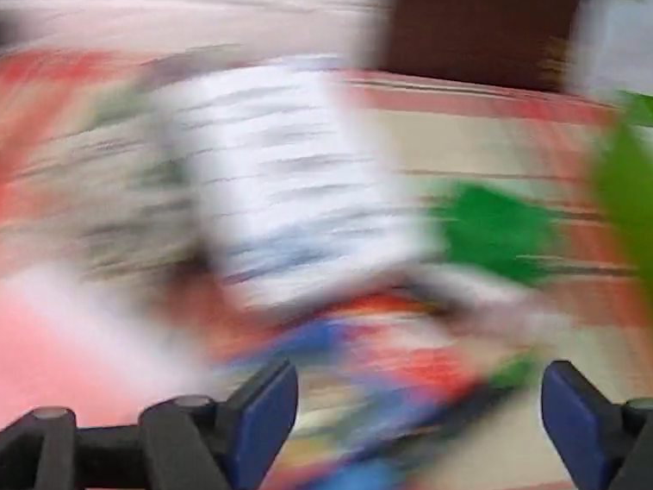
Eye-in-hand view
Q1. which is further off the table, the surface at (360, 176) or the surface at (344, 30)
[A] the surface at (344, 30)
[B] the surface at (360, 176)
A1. B

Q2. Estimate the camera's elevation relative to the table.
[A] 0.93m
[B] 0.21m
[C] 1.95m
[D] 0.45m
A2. B

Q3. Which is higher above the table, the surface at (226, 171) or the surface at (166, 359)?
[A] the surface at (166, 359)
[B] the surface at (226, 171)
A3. B

